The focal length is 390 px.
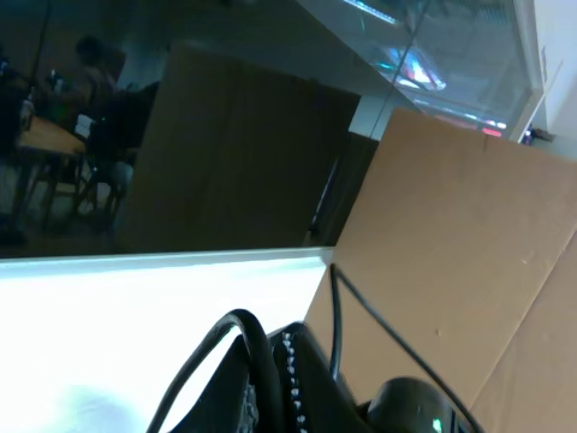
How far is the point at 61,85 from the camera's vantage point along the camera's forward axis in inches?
16.17

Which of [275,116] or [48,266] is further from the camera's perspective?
[275,116]

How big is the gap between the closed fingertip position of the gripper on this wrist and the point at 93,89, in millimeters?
444

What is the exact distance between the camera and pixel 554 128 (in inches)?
110.31

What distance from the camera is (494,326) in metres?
0.772

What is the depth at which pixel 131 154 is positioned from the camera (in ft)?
1.659

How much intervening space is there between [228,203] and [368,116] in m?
0.433

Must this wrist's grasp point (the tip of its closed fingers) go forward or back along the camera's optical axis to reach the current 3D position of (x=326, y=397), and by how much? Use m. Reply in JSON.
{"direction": "back", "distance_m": 0.031}

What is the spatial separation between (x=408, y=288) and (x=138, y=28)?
71.5cm

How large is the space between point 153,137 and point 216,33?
0.167m

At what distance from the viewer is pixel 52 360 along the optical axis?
18.74 inches

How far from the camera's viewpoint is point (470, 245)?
796 millimetres

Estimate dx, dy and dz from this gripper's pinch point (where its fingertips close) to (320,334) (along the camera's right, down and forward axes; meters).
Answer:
(0.085, 0.268, 0.905)

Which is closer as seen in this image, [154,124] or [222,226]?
[154,124]

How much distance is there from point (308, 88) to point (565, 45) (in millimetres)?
2057

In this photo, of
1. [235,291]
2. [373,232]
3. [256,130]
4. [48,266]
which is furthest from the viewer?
[373,232]

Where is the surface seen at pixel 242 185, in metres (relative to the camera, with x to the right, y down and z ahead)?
(-0.083, -0.054, 0.693)

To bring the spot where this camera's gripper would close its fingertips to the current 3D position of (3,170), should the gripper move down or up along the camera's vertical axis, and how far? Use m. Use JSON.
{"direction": "up", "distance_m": 0.083}

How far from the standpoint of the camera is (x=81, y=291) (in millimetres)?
469

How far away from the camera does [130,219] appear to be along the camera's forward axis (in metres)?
0.545

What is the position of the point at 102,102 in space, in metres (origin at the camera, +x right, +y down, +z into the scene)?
(-0.220, -0.134, 0.451)

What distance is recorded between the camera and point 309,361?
3.02 inches

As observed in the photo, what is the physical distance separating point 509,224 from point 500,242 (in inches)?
1.49

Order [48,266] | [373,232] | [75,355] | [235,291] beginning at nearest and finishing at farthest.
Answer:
[48,266], [75,355], [235,291], [373,232]

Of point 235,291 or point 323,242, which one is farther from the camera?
point 323,242

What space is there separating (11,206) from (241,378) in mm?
463

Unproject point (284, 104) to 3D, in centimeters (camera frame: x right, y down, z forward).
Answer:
(-0.8, -19.7, 68.7)
